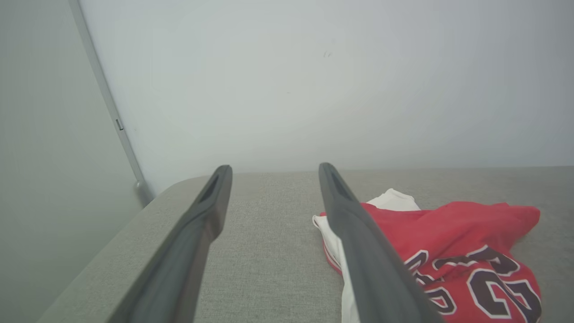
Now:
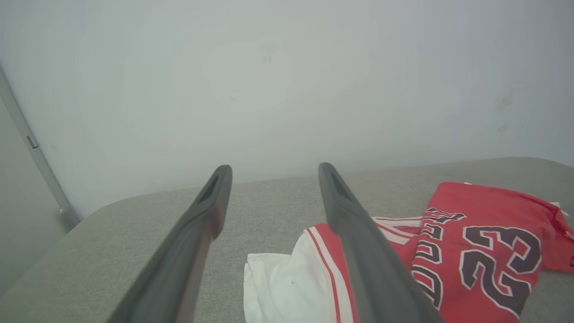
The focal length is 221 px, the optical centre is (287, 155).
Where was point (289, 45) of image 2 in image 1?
[349, 40]
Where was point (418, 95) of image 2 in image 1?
[483, 93]
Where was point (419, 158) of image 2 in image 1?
[479, 160]
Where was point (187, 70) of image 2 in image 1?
[252, 65]
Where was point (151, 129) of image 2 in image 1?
[217, 118]
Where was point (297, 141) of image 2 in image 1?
[350, 135]
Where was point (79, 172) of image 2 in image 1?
[154, 153]
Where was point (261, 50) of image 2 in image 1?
[321, 46]
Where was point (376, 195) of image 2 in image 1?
[434, 192]
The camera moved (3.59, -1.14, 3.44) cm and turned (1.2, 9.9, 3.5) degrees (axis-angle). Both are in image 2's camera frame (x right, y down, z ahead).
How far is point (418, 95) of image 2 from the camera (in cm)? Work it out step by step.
Same point in image 1: (483, 93)
Lens distortion: too large to triangulate
Depth ≈ 62.3 cm
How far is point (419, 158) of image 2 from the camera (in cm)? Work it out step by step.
Same point in image 1: (479, 160)
Lens distortion: too large to triangulate
Depth ≈ 70.1 cm
